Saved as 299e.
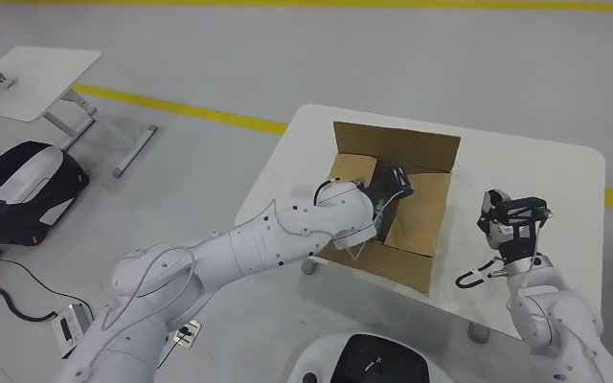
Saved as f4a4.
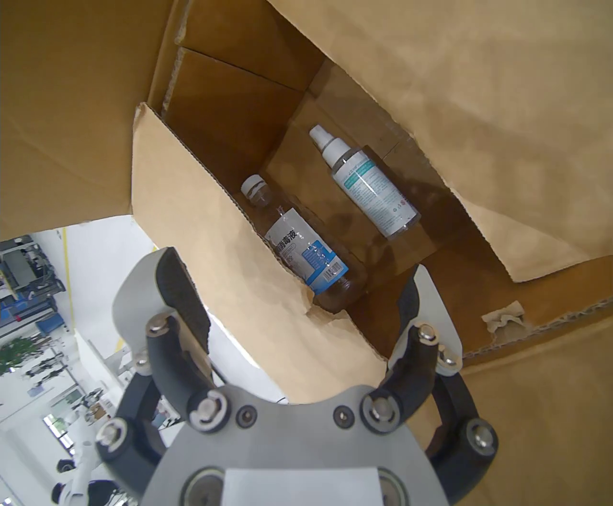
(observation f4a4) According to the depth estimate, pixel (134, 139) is 0.159 meters from the camera.
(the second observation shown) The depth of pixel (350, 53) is 0.120 meters.
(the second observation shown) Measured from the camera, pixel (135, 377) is 0.078 meters away.
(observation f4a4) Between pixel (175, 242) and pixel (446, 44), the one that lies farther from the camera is pixel (175, 242).
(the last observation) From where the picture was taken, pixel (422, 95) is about 0.111 meters away.
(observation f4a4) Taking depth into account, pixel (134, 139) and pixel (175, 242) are 0.080 meters apart.
